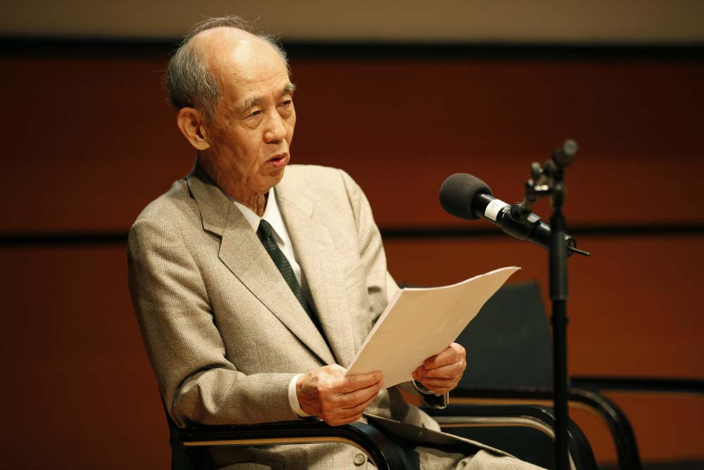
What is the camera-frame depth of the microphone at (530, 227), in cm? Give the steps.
Opposite edges: (438, 200), (589, 254)
Physical size across the view ~ 23.6 cm
Apparent size = sqrt((589 - 438)**2 + (254 - 200)**2) = 160 px
Focal length ~ 4370 px
Depth = focal length * physical size / apparent size = 4370 * 23.6 / 160 = 644.6 cm
